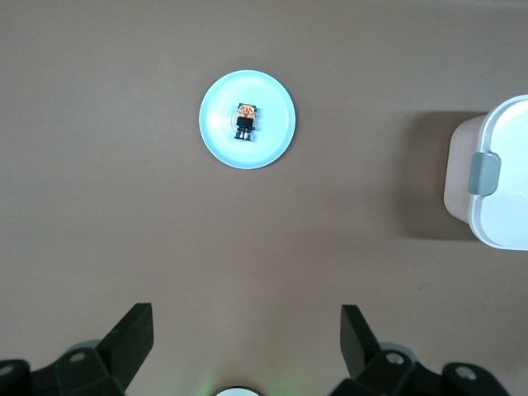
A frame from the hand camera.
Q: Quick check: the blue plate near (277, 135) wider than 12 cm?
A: yes
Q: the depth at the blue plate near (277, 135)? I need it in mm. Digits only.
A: 630
